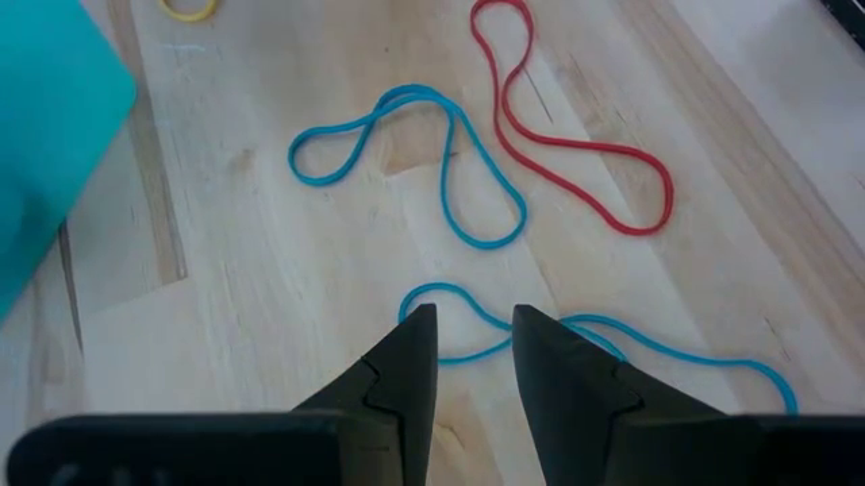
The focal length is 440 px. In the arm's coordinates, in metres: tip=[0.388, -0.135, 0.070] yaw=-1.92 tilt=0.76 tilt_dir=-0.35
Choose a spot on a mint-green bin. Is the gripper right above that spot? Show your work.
Mint-green bin: at (68, 83)
Spot straight below the gripper: (465, 359)
Gap right in the image ~ -0.149 m
Gap up in the image ~ 0.097 m
Image right, in the arm's axes = (cos(yaw), sin(yaw)) = (cos(-1.92), sin(-1.92)) = (-0.342, -0.940)
Image up, in the arm's axes = (-sin(yaw), cos(yaw)) = (0.940, -0.342)
Move = gap right * image right + gap up * image up = -0.149 * (-0.342, -0.940) + 0.097 * (0.940, -0.342) = (0.142, 0.107) m
New position = tip + move = (0.388, -0.135) + (0.142, 0.107) = (0.530, -0.028) m
Distance to move = sqrt(0.142**2 + 0.107**2) = 0.178 m
Lined up (within 0.02 m)? 0.178 >= 0.02, so no
